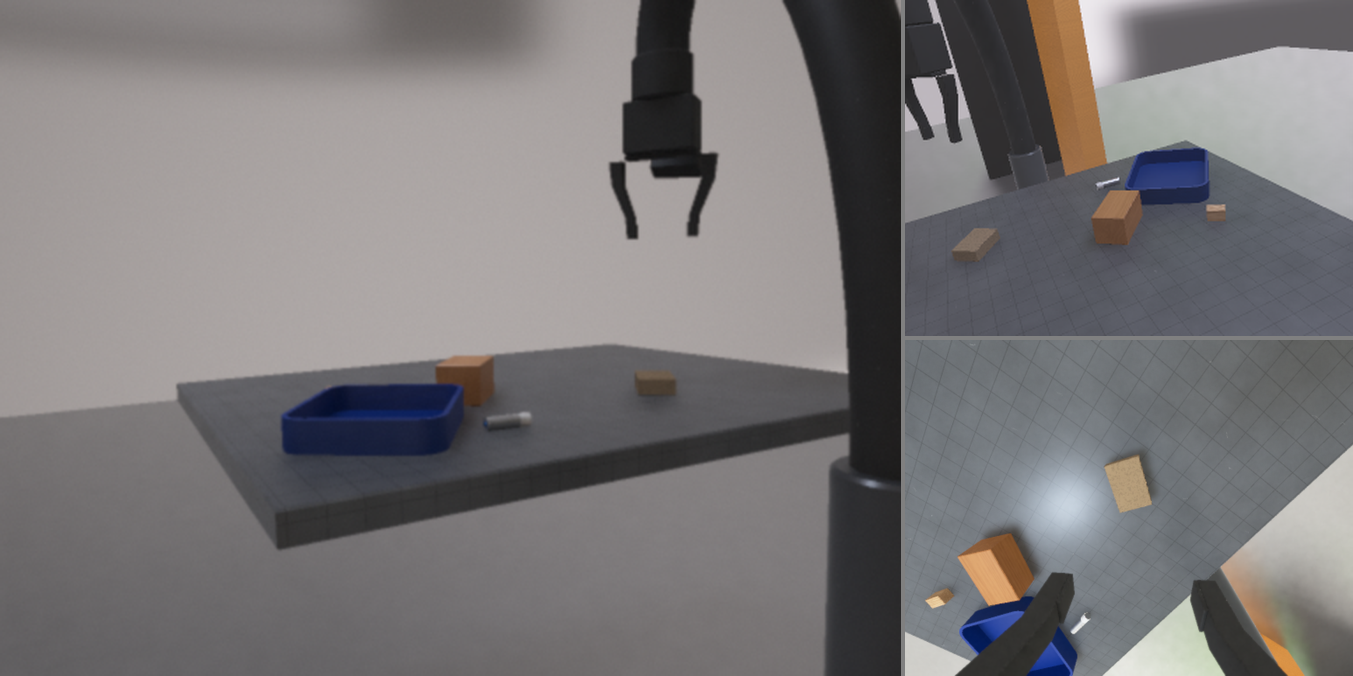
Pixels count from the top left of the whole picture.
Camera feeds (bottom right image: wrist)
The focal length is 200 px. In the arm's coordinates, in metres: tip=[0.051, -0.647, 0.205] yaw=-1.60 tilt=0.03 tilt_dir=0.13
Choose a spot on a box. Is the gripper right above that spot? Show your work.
Box: at (1129, 483)
Where the gripper would land: (1136, 492)
Error right in the picture ≈ -0.011 m
Error up in the picture ≈ 0.012 m
Picture right, in the arm's axes = (cos(yaw), sin(yaw)) = (cos(-1.60), sin(-1.60)) = (-0.029, -1.000)
Picture up, in the arm's axes = (-sin(yaw), cos(yaw)) = (1.000, -0.029)
Move = error right × picture right + error up × picture up = -0.011 × (-0.029, -1.000) + 0.012 × (1.000, -0.029) = (0.012, 0.011) m
Goal = tip + move = (0.051, -0.647) + (0.012, 0.011) = (0.063, -0.636) m
Distance to move = √(0.012² + 0.011²) = 0.016 m
Lined up (within 0.02 m)? 0.016 < 0.02, so yes
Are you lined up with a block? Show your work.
Block: at (998, 569)
Where the gripper would land: (1136, 492)
Error right in the picture ≈ -0.197 m
Error up in the picture ≈ -0.118 m
Picture right, in the arm's axes = (cos(yaw), sin(yaw)) = (cos(-1.60), sin(-1.60)) = (-0.029, -1.000)
Picture up, in the arm's axes = (-sin(yaw), cos(yaw)) = (1.000, -0.029)
Move = error right × picture right + error up × picture up = -0.197 × (-0.029, -1.000) + (-0.118) × (1.000, -0.029) = (-0.112, 0.200) m
Goal = tip + move = (0.051, -0.647) + (-0.112, 0.200) = (-0.061, -0.447) m
Distance to move = √((-0.112)² + 0.200²) = 0.229 m
Lined up (within 0.02 m)? 0.229 ≥ 0.02, so no
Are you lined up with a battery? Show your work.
Battery: at (1080, 623)
Where the gripper would land: (1136, 492)
Error right in the picture ≈ -0.093 m
Error up in the picture ≈ -0.259 m
Picture right, in the arm's axes = (cos(yaw), sin(yaw)) = (cos(-1.60), sin(-1.60)) = (-0.029, -1.000)
Picture up, in the arm's axes = (-sin(yaw), cos(yaw)) = (1.000, -0.029)
Move = error right × picture right + error up × picture up = -0.093 × (-0.029, -1.000) + (-0.259) × (1.000, -0.029) = (-0.256, 0.101) m
Goal = tip + move = (0.051, -0.647) + (-0.256, 0.101) = (-0.205, -0.546) m
Distance to move = √((-0.256)² + 0.101²) = 0.275 m
Lined up (within 0.02 m)? 0.275 ≥ 0.02, so no
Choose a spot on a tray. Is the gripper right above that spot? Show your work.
Tray: at (996, 627)
Where the gripper would land: (1136, 492)
Error right in the picture ≈ -0.268 m
Error up in the picture ≈ -0.299 m
Picture right, in the arm's axes = (cos(yaw), sin(yaw)) = (cos(-1.60), sin(-1.60)) = (-0.029, -1.000)
Picture up, in the arm's axes = (-sin(yaw), cos(yaw)) = (1.000, -0.029)
Move = error right × picture right + error up × picture up = -0.268 × (-0.029, -1.000) + (-0.299) × (1.000, -0.029) = (-0.291, 0.277) m
Goal = tip + move = (0.051, -0.647) + (-0.291, 0.277) = (-0.240, -0.370) m
Distance to move = √((-0.291)² + 0.277²) = 0.402 m
Lined up (within 0.02 m)? 0.402 ≥ 0.02, so no
